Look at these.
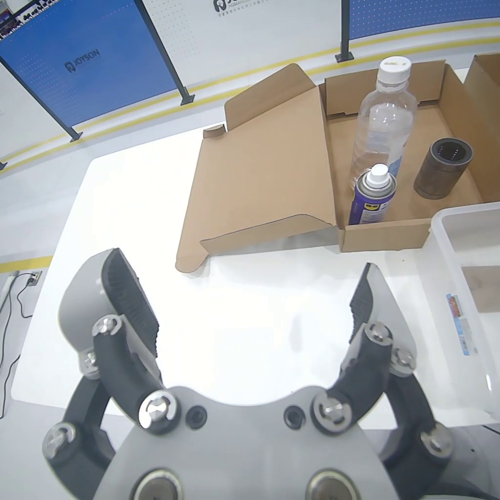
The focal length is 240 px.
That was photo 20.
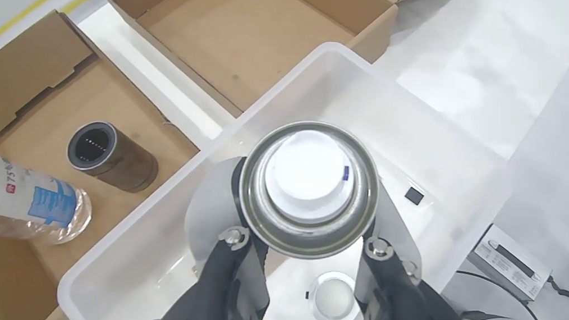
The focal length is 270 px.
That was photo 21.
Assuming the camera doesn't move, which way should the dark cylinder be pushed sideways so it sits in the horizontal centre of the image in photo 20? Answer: Left.
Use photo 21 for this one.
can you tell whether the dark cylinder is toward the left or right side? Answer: Left.
